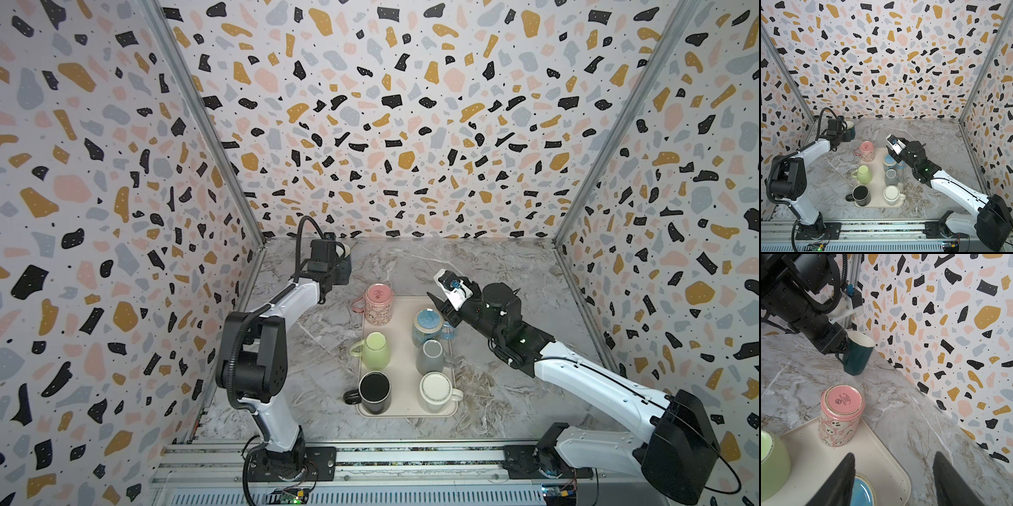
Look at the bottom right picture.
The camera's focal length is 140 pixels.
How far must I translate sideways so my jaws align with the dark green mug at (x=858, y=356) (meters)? left 0.099
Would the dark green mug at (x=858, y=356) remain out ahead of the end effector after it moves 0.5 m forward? no
